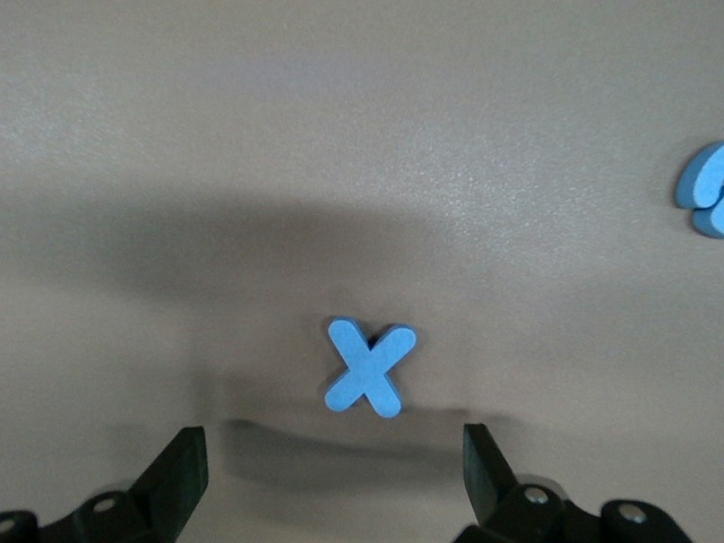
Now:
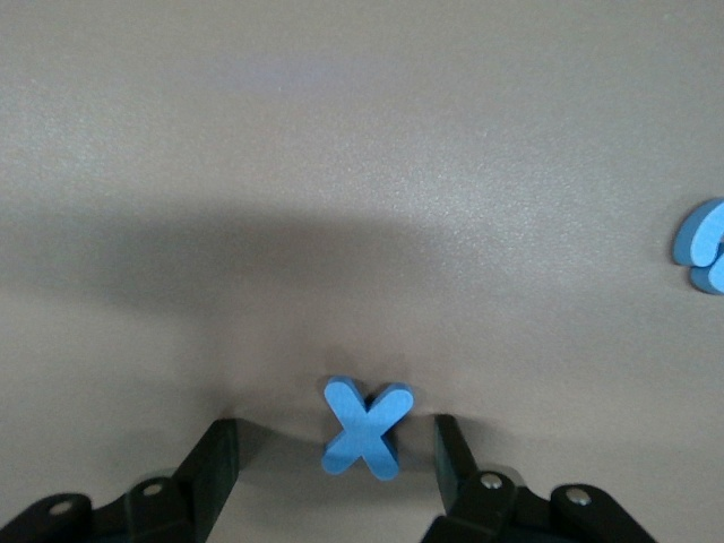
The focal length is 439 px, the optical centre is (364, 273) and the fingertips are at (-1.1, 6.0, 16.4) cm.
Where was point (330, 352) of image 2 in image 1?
[334, 294]
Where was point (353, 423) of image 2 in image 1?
[357, 360]
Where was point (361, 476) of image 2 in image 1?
[364, 415]
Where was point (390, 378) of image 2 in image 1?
[394, 319]
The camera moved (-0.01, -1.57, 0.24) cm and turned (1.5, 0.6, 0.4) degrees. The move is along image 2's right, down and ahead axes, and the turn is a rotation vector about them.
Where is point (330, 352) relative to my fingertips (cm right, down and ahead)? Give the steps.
Match in image 1: (334, 294)
Lens distortion: small
Without the rotation = (334, 294) rotated by (-1.5, -0.6, -0.4) degrees = (330, 306)
Shift in y = 306 - 352 = -46 px
Pixels from centre = 306 - 273 = 33 px
Depth = (focal length * move down - pixels from centre * move ahead) / shift = (439 * (-1.57) - 33 * 0.24) / (-46) = (-689.23 - 7.92) / (-46) = -697.15 / (-46) = 15.2 cm
Right of the camera = (x - centre x) * depth / focal length = (330 - 364) * 15.2 / 439 = -1.2 cm
Down from the camera = (y - centre y) * depth / focal length = (352 - 273) * 15.2 / 439 = 2.7 cm
From the fingertips = (right, down, depth) - fingertips = (-1.2, 2.7, 15.2) - (-1.1, 6.0, 16.4) = (-0.1, -3.3, -1.2) cm
Between the fingers? no
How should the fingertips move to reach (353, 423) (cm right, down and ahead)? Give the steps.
Match in image 1: (357, 360)
Lens distortion: small
Without the rotation = (357, 360) rotated by (-1.5, -0.6, -0.4) degrees = (353, 372)
Shift in y = 372 - 423 = -51 px
Pixels from centre = 372 - 273 = 99 px
Depth = (focal length * move down - pixels from centre * move ahead) / shift = (439 * (-1.57) - 99 * 0.24) / (-51) = (-689.23 - 23.76) / (-51) = -712.99 / (-51) = 14.0 cm
Right of the camera = (x - centre x) * depth / focal length = (353 - 364) * 14.0 / 439 = -0.4 cm
Down from the camera = (y - centre y) * depth / focal length = (423 - 273) * 14.0 / 439 = 4.8 cm
From the fingertips = (right, down, depth) - fingertips = (-0.4, 4.8, 14.0) - (-1.1, 6.0, 16.4) = (0.7, -1.2, -2.4) cm
Between the fingers? maybe
